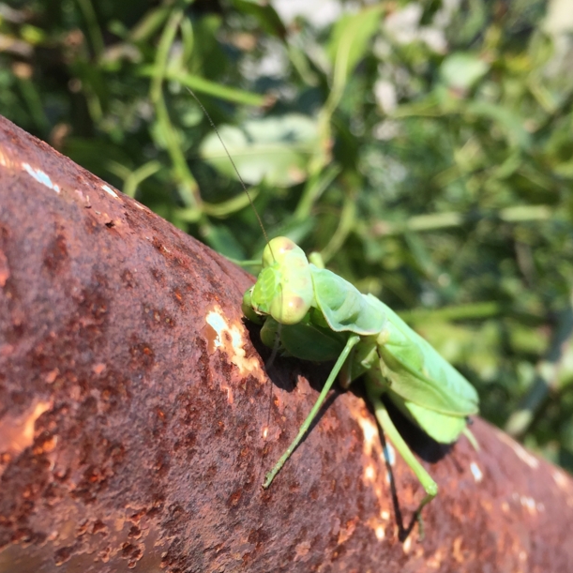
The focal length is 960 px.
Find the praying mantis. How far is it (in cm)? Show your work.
Location: (356, 347)
Edges: (188, 88), (473, 441)
Size in the image = √((473 - 188)² + (441 - 88)²) = 454 px
Actual size ≈ 8.0 cm
Distance from the camera = focal length × actual size / size in the image = 960 × 8.0 / 454 = 16.9 cm
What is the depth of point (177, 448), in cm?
12.5
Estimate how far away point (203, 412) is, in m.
0.128
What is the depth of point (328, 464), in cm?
14.7
